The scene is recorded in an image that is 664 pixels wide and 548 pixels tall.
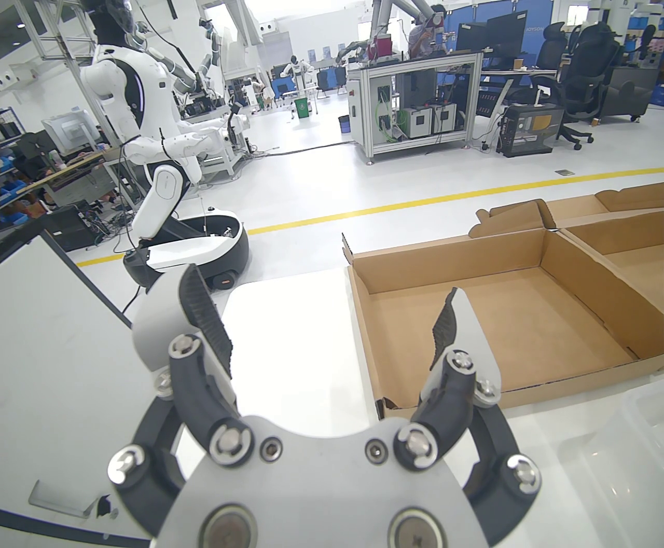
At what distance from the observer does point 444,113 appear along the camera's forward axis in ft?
8.744

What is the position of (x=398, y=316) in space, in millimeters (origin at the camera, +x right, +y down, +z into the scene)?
(115, 58, 373)

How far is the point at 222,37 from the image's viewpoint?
125.18 inches

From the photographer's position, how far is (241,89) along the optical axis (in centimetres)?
553.3

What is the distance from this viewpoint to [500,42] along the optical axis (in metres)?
2.193

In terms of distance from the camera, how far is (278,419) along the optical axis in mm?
298

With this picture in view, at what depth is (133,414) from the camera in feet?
1.591

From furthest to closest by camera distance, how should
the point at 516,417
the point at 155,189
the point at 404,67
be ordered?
1. the point at 404,67
2. the point at 155,189
3. the point at 516,417

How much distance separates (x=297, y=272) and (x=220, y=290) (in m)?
0.514

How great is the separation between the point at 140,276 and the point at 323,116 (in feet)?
15.983

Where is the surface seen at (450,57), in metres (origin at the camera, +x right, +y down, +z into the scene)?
(1.269, -2.175, 2.300)

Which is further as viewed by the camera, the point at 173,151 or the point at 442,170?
the point at 442,170

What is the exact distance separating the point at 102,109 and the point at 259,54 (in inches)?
245.10

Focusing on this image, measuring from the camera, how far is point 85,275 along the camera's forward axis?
0.464 m

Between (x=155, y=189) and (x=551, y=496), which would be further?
(x=155, y=189)

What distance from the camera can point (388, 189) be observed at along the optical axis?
91.10 inches

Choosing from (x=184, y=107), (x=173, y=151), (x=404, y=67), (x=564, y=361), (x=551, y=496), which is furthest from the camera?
(x=184, y=107)

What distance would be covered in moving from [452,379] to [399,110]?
3477mm

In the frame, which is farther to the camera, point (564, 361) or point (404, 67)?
point (404, 67)

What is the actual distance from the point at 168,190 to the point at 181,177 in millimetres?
109

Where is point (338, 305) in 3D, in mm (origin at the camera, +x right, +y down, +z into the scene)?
(29, 48, 425)

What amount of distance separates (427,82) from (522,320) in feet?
11.861

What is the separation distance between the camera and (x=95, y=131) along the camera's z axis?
342.3cm
